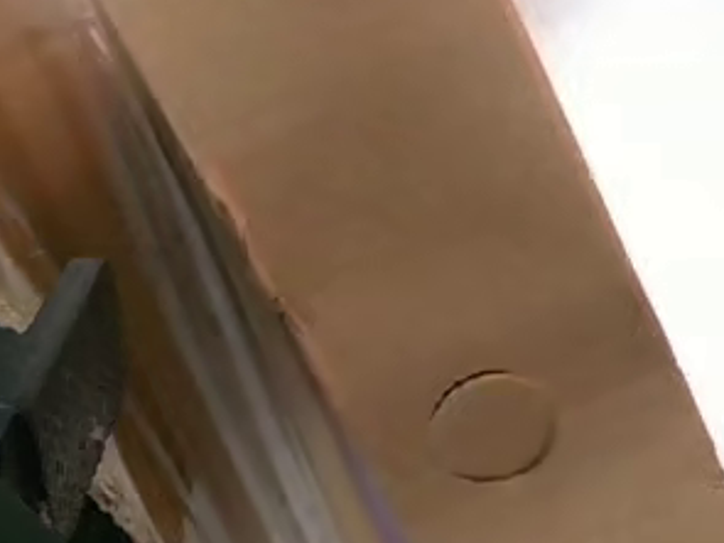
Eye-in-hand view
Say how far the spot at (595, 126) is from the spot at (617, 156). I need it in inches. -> Around 0.6 in, point to point.
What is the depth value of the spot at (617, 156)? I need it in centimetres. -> It's roughly 39.0 cm from the lens.
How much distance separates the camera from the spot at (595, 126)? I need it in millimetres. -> I'd say 386 mm.
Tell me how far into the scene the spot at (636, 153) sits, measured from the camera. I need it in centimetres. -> It's roughly 39.1 cm from the lens.
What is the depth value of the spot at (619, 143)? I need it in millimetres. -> Roughly 389 mm from the viewpoint.
